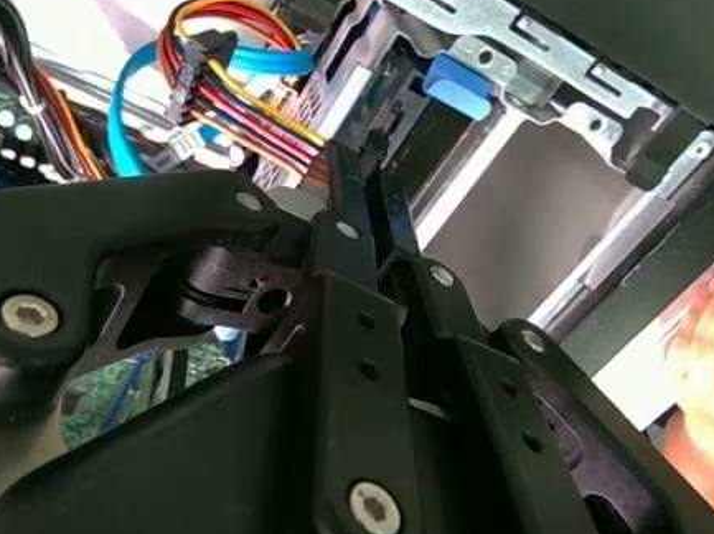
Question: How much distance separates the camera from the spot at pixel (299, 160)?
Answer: The spot at pixel (299, 160) sits about 0.158 m away.

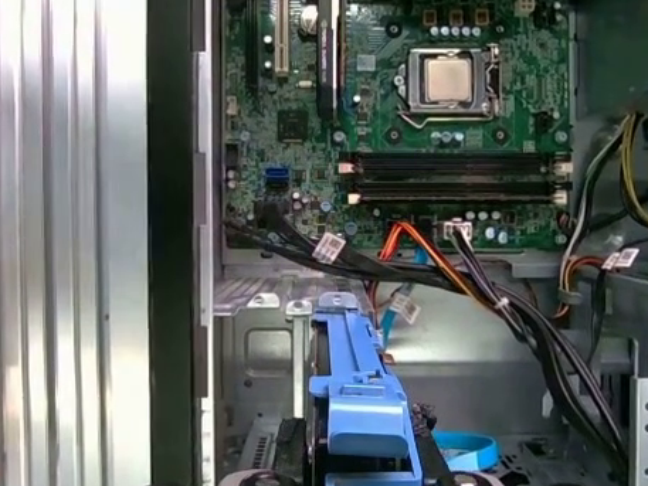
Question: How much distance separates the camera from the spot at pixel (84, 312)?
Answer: The spot at pixel (84, 312) sits about 0.419 m away.

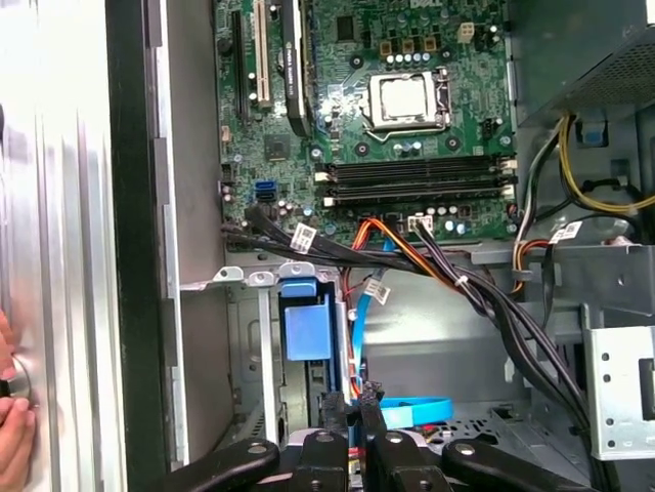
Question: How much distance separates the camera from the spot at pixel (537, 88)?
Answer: The spot at pixel (537, 88) sits about 0.305 m away.

